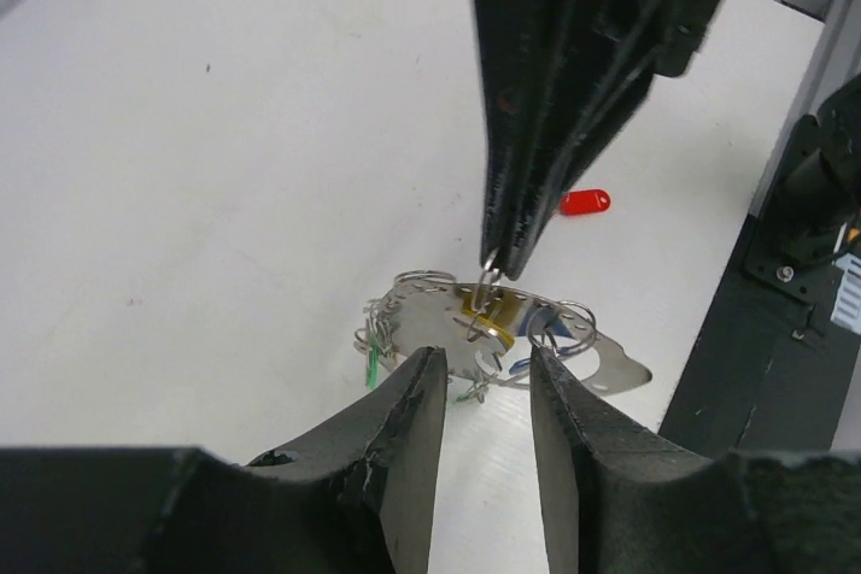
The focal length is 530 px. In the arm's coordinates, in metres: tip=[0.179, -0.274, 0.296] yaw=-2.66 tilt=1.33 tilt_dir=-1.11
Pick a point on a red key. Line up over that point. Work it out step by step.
Red key: at (581, 201)
Where the gripper would land: (464, 471)
Gap right in the image ~ 0.092 m
Gap up in the image ~ 0.213 m
Image right, in the arm's axes = (cos(yaw), sin(yaw)) = (cos(-2.66), sin(-2.66)) = (-0.886, -0.463)
Image up, in the arm's axes = (-sin(yaw), cos(yaw)) = (0.463, -0.886)
Move = gap right * image right + gap up * image up = 0.092 * (-0.886, -0.463) + 0.213 * (0.463, -0.886) = (0.017, -0.231) m
Goal = tip + move = (0.179, -0.274) + (0.017, -0.231) = (0.196, -0.505) m
Distance to move = sqrt(0.017**2 + (-0.231)**2) = 0.232 m
Lined up before the move (within 0.02 m)? 0.232 >= 0.02, so no
